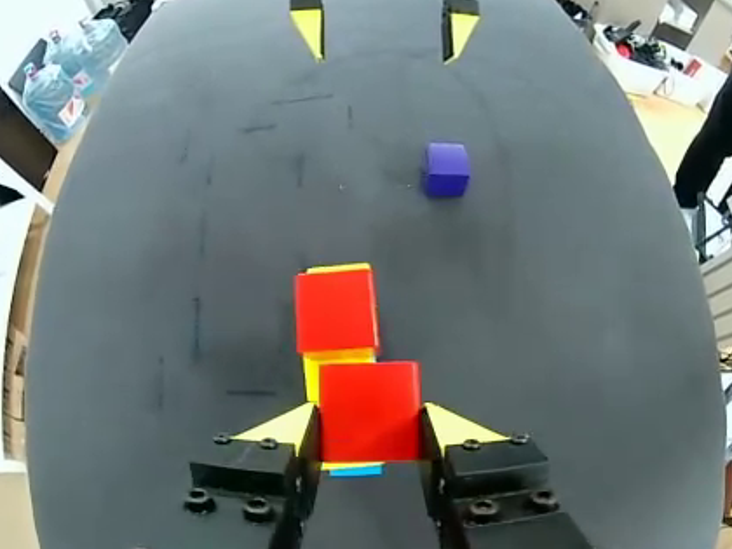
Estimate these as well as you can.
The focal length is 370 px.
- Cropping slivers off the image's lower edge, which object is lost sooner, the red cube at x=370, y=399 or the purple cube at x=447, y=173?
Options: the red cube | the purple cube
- the red cube
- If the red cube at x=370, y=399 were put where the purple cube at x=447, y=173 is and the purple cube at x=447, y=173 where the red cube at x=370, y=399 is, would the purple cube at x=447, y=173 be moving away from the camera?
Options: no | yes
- no
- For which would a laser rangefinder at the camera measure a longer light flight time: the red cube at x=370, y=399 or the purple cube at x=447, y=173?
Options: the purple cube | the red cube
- the purple cube
